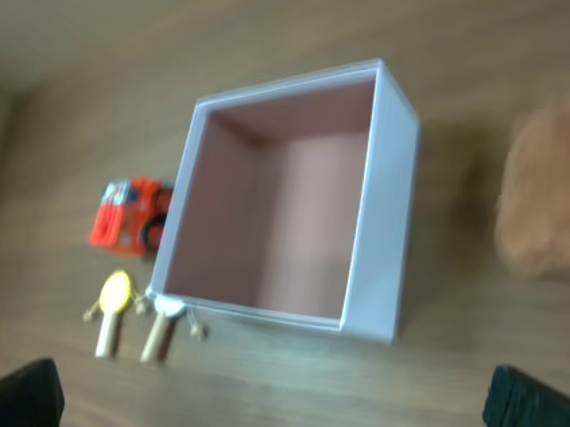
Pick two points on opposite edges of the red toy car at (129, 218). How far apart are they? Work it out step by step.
True span ≈ 8.9 cm
Opposite edges: (121, 253), (140, 179)
Span in the image = sqrt((140 - 121)^2 + (253 - 179)^2) = 76 px
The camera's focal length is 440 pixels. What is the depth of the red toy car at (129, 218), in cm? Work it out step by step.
Depth = focal length * true span / span in the image = 440 * 8.9 / 76 = 51.5 cm
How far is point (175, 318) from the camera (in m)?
0.482
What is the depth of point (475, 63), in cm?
37.9
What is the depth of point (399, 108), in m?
0.351
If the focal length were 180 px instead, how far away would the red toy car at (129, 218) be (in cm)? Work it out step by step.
Depth = focal length * true span / span in the image = 180 * 8.9 / 76 = 21.1 cm
